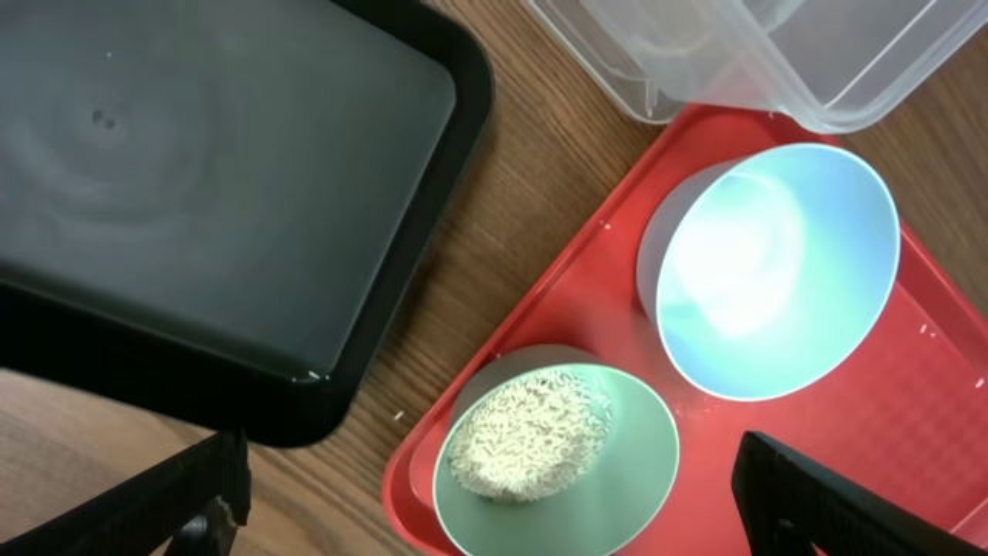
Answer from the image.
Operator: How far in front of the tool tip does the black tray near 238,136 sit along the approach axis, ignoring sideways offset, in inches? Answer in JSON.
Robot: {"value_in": 5.6}
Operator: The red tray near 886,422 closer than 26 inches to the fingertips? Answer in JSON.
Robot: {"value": true}
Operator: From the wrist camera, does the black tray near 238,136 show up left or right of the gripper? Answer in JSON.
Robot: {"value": "left"}
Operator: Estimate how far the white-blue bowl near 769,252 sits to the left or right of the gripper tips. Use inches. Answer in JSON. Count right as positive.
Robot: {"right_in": 5.8}
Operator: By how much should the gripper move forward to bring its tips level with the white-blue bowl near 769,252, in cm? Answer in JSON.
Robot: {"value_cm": 17.5}
